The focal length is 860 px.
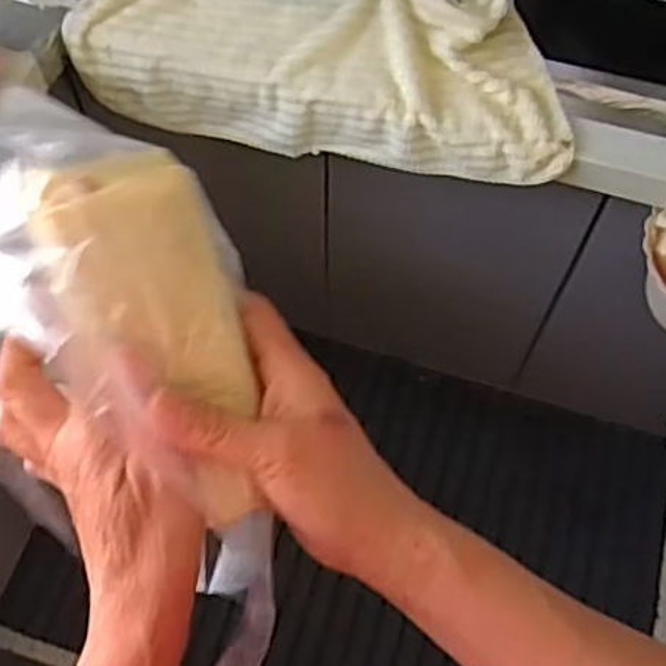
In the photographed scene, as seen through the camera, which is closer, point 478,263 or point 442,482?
point 478,263

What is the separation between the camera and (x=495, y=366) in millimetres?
1359

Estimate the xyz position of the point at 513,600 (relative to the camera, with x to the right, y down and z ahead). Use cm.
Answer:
(7.7, 11.3, 37.4)

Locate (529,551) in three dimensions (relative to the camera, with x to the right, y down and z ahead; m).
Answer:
(0.338, 0.373, 1.500)

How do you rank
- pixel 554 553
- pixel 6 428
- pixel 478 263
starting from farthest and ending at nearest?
1. pixel 554 553
2. pixel 478 263
3. pixel 6 428

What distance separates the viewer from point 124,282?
0.34 m

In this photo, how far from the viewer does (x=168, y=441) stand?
0.35m

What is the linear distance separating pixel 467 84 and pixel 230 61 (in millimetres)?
245

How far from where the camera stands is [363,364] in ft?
5.30

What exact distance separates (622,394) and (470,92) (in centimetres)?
74.6

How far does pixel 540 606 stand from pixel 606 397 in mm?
1138

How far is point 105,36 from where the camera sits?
897 millimetres

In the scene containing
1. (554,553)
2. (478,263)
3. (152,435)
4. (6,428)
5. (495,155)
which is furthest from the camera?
(554,553)

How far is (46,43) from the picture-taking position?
901 millimetres

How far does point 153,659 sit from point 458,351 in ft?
3.52

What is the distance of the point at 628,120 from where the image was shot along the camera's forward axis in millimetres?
882

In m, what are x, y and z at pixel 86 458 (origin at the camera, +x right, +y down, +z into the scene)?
(-0.101, 0.051, 0.355)

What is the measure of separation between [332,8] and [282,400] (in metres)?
0.64

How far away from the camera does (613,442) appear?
148.5 cm

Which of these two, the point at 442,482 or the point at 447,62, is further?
the point at 442,482

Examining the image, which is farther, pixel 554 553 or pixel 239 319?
pixel 554 553

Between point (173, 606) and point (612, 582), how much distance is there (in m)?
1.27

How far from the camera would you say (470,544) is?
37.6 centimetres
